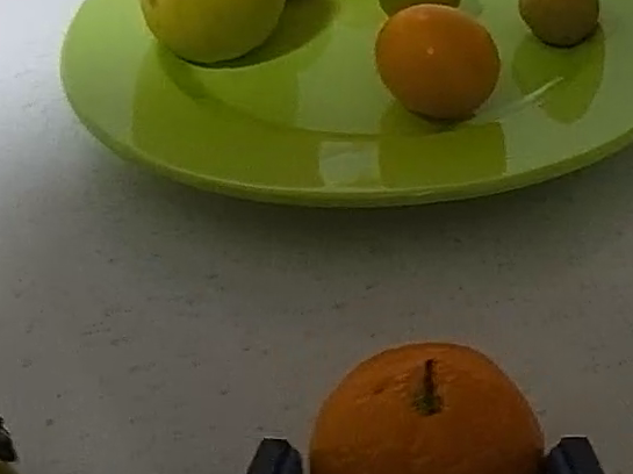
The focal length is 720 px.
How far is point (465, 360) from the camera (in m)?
0.119
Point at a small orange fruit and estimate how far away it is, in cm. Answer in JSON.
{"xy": [422, 442], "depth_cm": 10.7}
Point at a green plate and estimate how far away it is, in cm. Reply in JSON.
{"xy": [299, 122], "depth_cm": 20.6}
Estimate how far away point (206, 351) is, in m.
0.159
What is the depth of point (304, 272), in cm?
17.5
